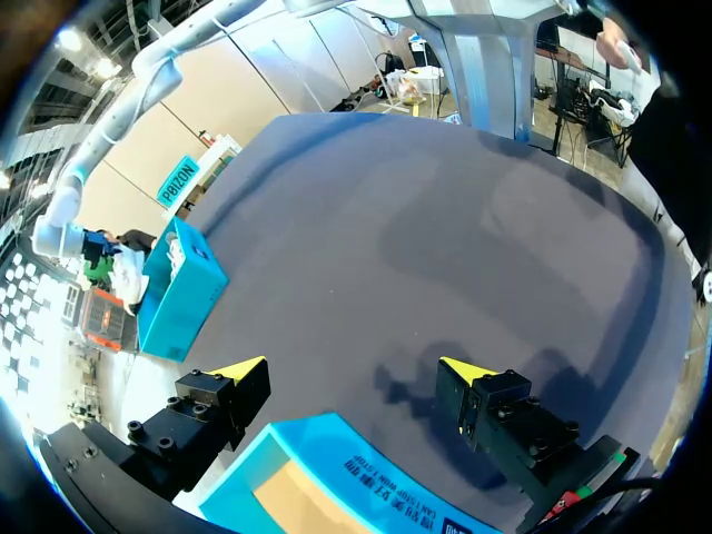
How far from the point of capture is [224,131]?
1.65 metres

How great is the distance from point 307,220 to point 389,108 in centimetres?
214.0

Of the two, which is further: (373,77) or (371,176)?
(373,77)

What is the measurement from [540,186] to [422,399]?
0.42m

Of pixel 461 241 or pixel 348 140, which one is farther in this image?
pixel 348 140

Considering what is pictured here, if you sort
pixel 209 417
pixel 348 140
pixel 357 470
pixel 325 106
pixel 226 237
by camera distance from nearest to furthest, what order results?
pixel 209 417
pixel 357 470
pixel 348 140
pixel 226 237
pixel 325 106

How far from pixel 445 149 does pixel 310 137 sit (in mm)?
458

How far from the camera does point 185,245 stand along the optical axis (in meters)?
0.48

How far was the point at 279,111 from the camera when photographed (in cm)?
181.9

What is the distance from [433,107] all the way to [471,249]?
7.027ft

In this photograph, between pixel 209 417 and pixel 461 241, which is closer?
pixel 209 417

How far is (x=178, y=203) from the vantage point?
4.527 feet

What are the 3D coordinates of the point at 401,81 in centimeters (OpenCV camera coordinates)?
(46.8, -190.1, 173.7)

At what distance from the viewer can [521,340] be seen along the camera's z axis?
25.1 cm

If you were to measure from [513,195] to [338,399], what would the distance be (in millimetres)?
452

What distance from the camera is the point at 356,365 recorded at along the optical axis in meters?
0.33

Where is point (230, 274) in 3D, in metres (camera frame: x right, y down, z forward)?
(-0.316, 0.004, 0.547)

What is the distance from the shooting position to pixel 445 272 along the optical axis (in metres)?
0.34

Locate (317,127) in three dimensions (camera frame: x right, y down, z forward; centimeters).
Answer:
(-12.6, -50.2, 69.5)

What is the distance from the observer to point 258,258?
1.707 feet

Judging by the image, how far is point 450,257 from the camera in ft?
1.12

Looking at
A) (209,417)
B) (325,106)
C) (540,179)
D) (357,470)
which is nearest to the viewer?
(209,417)

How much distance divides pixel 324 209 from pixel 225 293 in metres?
0.32
